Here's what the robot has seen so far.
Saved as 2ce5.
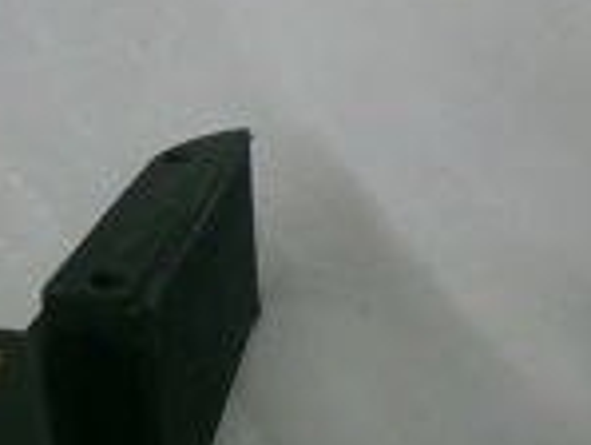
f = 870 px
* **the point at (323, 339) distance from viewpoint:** 11.2 cm
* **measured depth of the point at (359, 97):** 12.3 cm
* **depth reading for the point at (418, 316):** 11.1 cm
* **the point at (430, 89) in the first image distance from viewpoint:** 12.3 cm
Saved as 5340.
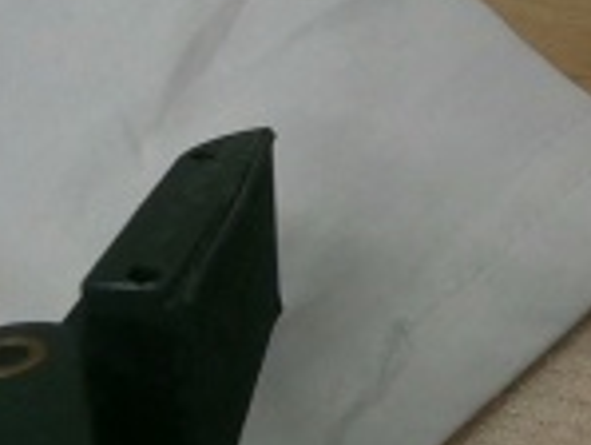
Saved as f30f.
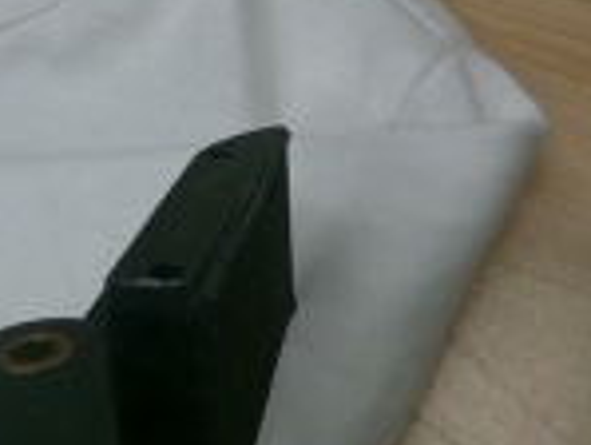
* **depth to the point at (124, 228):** 13.6 cm
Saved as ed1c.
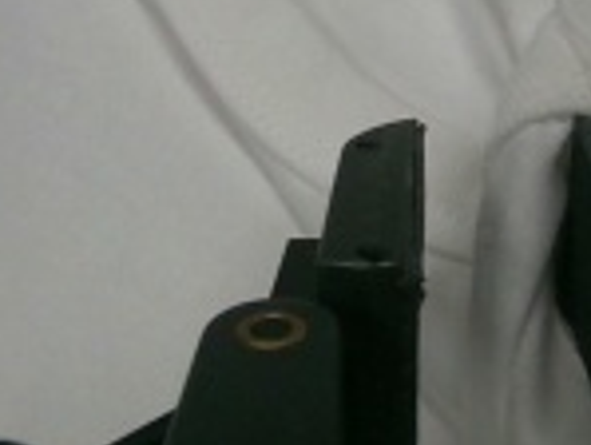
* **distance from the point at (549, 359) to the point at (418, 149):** 2.6 cm
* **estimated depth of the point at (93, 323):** 10.1 cm
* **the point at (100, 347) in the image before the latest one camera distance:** 6.9 cm
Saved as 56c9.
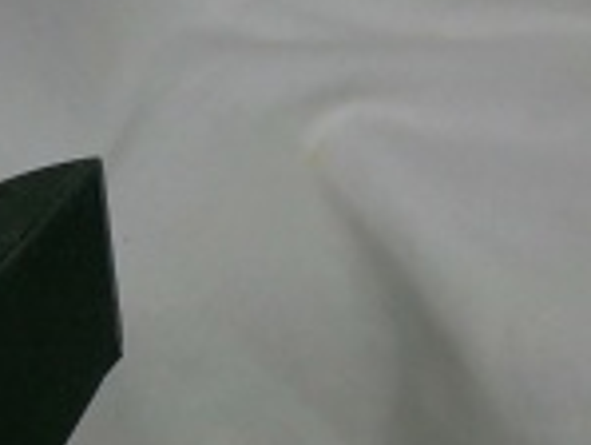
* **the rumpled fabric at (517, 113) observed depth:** 13.3 cm
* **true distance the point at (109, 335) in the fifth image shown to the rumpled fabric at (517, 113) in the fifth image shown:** 7.3 cm
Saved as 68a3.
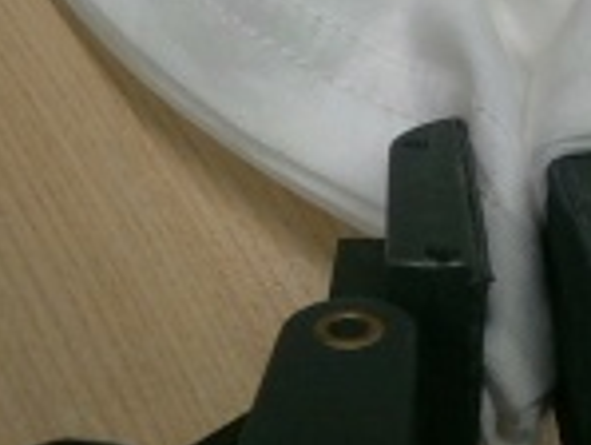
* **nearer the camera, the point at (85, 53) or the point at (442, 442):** the point at (442, 442)
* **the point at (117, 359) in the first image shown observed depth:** 6.9 cm
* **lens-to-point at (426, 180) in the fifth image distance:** 13.1 cm
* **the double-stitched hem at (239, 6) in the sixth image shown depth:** 12.9 cm
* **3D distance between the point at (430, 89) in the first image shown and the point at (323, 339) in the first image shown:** 3.9 cm
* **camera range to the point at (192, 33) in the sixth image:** 12.7 cm
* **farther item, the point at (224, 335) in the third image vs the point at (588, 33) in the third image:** the point at (588, 33) in the third image
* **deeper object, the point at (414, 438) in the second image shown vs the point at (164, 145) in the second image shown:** the point at (164, 145) in the second image shown
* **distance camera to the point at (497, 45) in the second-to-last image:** 13.9 cm
